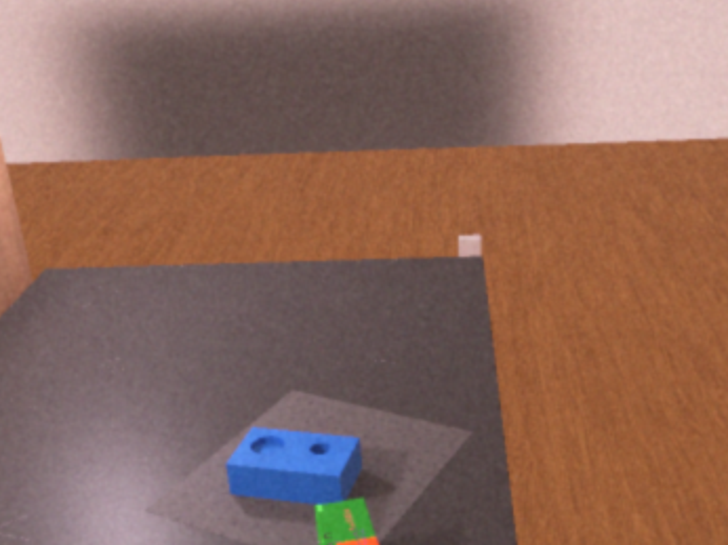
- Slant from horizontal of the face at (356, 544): 0 deg
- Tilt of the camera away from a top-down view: 68 deg
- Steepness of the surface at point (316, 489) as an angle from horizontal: 90 deg
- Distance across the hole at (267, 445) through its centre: 3 centimeters
